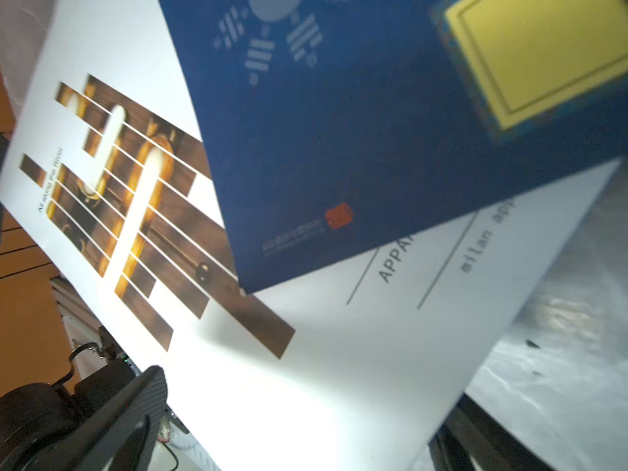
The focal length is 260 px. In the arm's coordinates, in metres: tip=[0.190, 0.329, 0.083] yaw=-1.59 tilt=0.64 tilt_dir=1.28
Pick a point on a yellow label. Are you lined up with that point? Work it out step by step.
Yellow label: at (543, 50)
Going straight down, the gripper lands at: (291, 373)
Gap right in the picture ≈ 0.052 m
Gap up in the picture ≈ 0.096 m
Picture right, in the arm's axes = (cos(yaw), sin(yaw)) = (cos(-1.59), sin(-1.59)) = (-0.019, -1.000)
Picture up, in the arm's axes = (-sin(yaw), cos(yaw)) = (1.000, -0.019)
Move = gap right * picture right + gap up * picture up = 0.052 * (-0.019, -1.000) + 0.096 * (1.000, -0.019) = (0.095, -0.054) m
Goal = tip + move = (0.190, 0.329) + (0.095, -0.054) = (0.285, 0.275) m
Length of the move = sqrt(0.095^2 + (-0.054)^2) = 0.109 m
Lined up (within 0.02 m)? 0.109 >= 0.02, so no
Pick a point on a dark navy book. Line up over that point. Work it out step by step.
Dark navy book: at (380, 115)
Going straight down, the gripper lands at: (291, 373)
Gap right in the picture ≈ 0.017 m
Gap up in the picture ≈ 0.082 m
Picture right, in the arm's axes = (cos(yaw), sin(yaw)) = (cos(-1.59), sin(-1.59)) = (-0.019, -1.000)
Picture up, in the arm's axes = (-sin(yaw), cos(yaw)) = (1.000, -0.019)
Move = gap right * picture right + gap up * picture up = 0.017 * (-0.019, -1.000) + 0.082 * (1.000, -0.019) = (0.082, -0.019) m
Goal = tip + move = (0.190, 0.329) + (0.082, -0.019) = (0.272, 0.310) m
Length of the move = sqrt(0.082^2 + (-0.019)^2) = 0.084 m
Lined up to begin with (within 0.02 m)? 0.084 >= 0.02, so no
